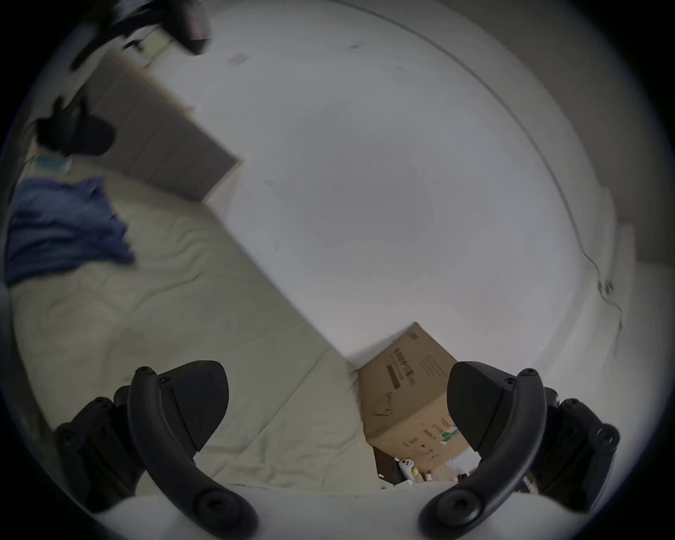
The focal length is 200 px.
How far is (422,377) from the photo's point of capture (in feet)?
2.441

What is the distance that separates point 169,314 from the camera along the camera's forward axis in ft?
1.199

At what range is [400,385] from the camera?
0.801 m

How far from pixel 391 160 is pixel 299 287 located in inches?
38.14

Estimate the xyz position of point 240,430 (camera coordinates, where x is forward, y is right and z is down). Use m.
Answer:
(0.303, -0.205, 0.338)

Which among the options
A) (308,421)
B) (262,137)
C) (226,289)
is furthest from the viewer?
(262,137)

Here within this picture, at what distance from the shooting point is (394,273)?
1159mm

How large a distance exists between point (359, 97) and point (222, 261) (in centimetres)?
137.5

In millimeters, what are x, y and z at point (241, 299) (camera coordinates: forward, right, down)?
(713, -372, 113)

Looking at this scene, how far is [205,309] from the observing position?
1.646ft

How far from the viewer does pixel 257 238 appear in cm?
113.4

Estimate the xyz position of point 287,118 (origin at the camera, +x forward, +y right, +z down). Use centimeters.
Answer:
(106.1, -33.2, -101.9)

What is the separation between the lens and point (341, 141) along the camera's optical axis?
1085mm

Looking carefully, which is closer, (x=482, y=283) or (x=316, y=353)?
(x=316, y=353)

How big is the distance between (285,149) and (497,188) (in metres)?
1.547

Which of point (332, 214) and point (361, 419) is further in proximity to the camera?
point (332, 214)

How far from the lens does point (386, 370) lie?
989mm

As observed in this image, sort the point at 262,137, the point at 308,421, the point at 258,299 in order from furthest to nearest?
the point at 262,137 > the point at 258,299 > the point at 308,421

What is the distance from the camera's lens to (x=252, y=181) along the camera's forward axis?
1099 mm

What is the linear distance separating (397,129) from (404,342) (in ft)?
4.464

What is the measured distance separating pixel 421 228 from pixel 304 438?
118.0 cm

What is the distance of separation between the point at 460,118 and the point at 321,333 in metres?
1.899

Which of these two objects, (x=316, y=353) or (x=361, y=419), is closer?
(x=361, y=419)
